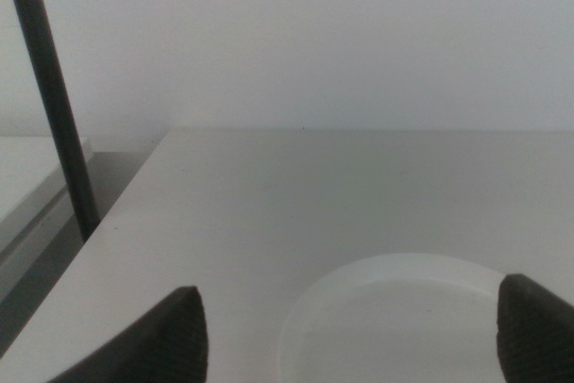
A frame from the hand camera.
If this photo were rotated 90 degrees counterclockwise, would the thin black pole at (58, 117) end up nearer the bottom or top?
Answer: Bottom
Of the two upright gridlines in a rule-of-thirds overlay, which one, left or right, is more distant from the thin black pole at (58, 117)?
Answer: Right
